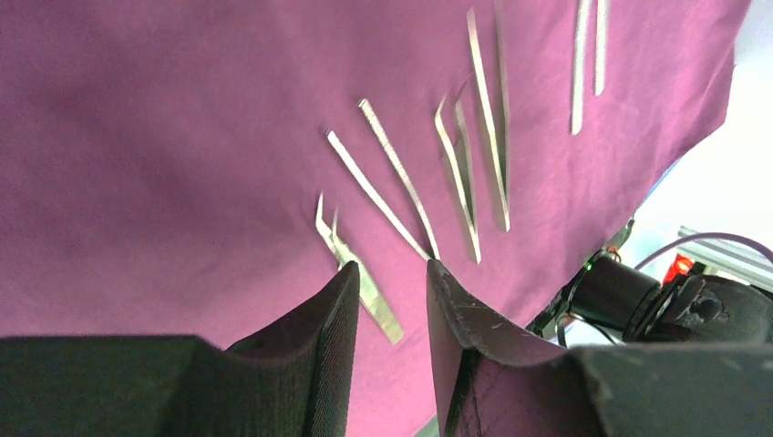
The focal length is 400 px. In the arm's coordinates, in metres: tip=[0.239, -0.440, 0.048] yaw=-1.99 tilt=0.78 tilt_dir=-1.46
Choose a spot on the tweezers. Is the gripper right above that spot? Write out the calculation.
Tweezers: at (371, 298)
Spot straight below the gripper: (347, 236)
Gap right in the picture ≈ 0.012 m
Gap up in the picture ≈ -0.042 m
Picture right, in the arm's axes = (cos(yaw), sin(yaw)) = (cos(-1.99), sin(-1.99)) = (-0.407, -0.913)
Picture up, in the arm's axes = (-sin(yaw), cos(yaw)) = (0.913, -0.407)
Move = gap right × picture right + gap up × picture up = 0.012 × (-0.407, -0.913) + (-0.042) × (0.913, -0.407) = (-0.043, 0.006) m
New position = tip + move = (0.239, -0.440) + (-0.043, 0.006) = (0.196, -0.434) m
Distance to move = √((-0.043)² + 0.006²) = 0.043 m
Lined up (within 0.02 m)? 0.043 ≥ 0.02, so no
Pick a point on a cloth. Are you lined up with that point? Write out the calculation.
Cloth: at (172, 97)
Spot straight below the gripper: (347, 236)
Gap right in the picture ≈ -0.054 m
Gap up in the picture ≈ 0.067 m
Picture right, in the arm's axes = (cos(yaw), sin(yaw)) = (cos(-1.99), sin(-1.99)) = (-0.407, -0.913)
Picture up, in the arm's axes = (-sin(yaw), cos(yaw)) = (0.913, -0.407)
Move = gap right × picture right + gap up × picture up = -0.054 × (-0.407, -0.913) + 0.067 × (0.913, -0.407) = (0.083, 0.022) m
New position = tip + move = (0.239, -0.440) + (0.083, 0.022) = (0.322, -0.418) m
Distance to move = √(0.083² + 0.022²) = 0.086 m
Lined up (within 0.02 m)? 0.086 ≥ 0.02, so no
